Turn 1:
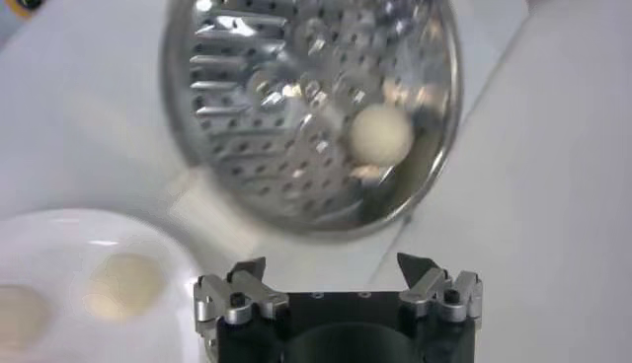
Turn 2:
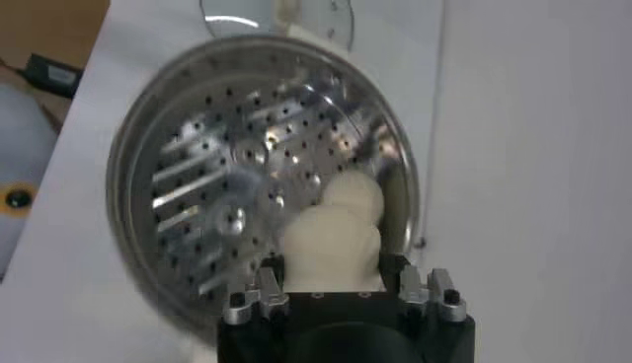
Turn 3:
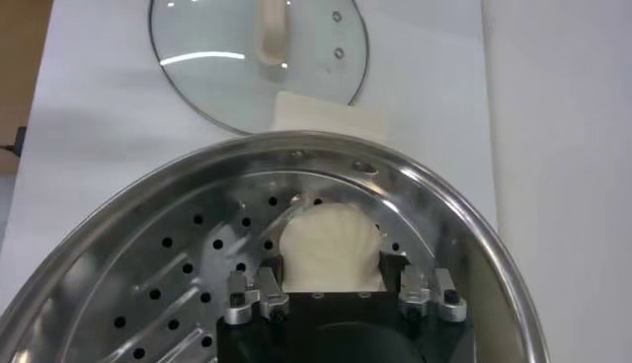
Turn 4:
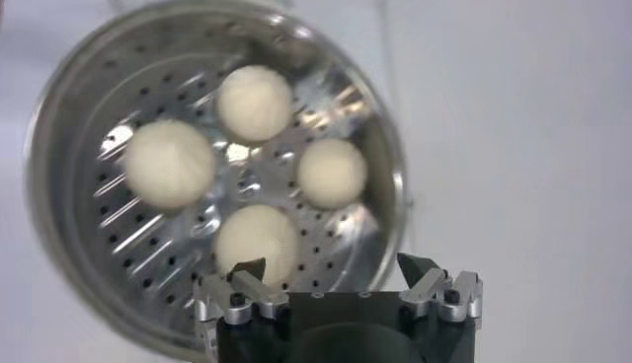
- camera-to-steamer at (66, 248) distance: 210 mm
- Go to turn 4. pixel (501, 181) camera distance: 435 mm
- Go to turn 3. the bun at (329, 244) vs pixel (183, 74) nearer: the bun at (329, 244)
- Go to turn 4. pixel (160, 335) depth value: 237 mm
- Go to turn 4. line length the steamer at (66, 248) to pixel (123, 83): 153 mm
